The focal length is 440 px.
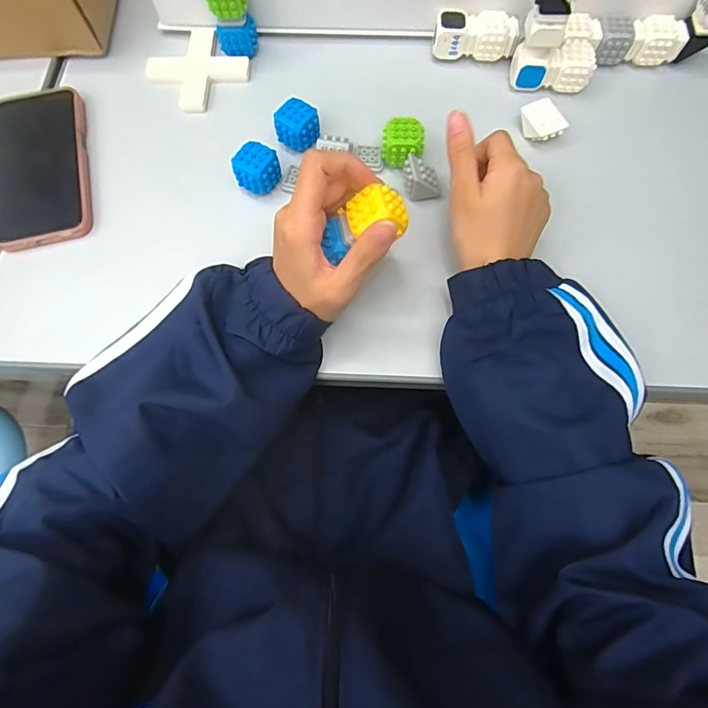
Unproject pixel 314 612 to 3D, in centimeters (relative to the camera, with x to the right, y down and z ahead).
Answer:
(-2.0, 13.5, 23.5)

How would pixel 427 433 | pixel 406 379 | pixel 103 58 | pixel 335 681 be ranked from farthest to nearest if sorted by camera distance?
pixel 103 58 → pixel 427 433 → pixel 406 379 → pixel 335 681

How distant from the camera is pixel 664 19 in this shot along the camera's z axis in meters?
0.41

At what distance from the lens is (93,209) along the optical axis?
402mm

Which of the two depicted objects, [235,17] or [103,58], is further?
[103,58]

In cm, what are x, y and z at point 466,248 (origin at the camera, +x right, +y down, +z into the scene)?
(8.5, -8.0, 33.1)

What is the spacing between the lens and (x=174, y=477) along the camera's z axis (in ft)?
1.04

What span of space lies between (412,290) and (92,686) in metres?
0.33

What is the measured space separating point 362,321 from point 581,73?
0.32 metres

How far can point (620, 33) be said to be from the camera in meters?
0.41

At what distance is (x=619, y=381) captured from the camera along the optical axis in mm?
309

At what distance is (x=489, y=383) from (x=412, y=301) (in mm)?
99

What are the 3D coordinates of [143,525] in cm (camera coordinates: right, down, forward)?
(-14.9, 12.1, 31.7)

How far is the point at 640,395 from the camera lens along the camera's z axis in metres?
0.32

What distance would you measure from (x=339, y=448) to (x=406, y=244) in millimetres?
200

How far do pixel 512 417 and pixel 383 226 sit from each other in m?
0.16

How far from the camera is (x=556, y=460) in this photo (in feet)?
0.96

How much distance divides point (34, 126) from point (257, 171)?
23.8cm

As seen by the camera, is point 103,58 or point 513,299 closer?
point 513,299

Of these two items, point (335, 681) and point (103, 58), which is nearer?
point (335, 681)

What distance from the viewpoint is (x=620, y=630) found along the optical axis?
0.817ft

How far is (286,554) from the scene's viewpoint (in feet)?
1.25

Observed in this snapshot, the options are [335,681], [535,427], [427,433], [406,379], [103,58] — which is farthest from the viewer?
[103,58]
